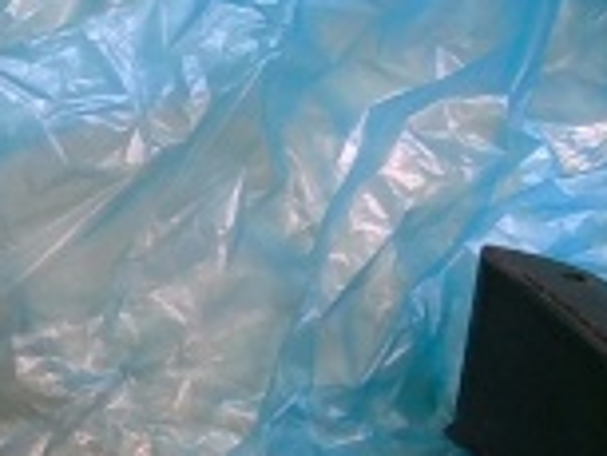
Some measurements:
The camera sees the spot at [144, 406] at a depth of 0.108 meters.
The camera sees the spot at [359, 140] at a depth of 0.129 meters.
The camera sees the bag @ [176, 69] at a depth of 0.131 meters.
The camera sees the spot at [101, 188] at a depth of 0.120 meters.
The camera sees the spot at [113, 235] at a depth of 0.117 meters.
